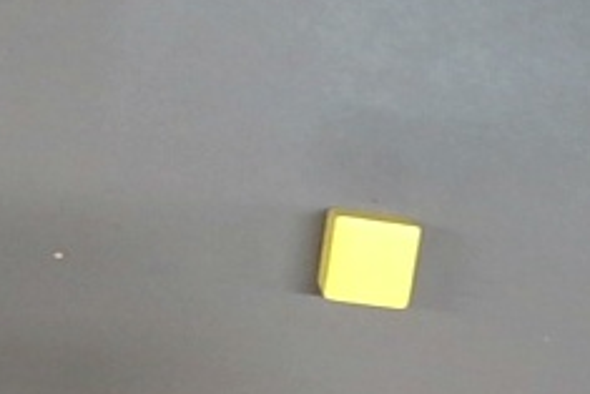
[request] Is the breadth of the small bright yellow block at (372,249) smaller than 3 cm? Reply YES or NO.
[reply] NO
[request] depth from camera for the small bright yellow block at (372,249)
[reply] 56.0 cm
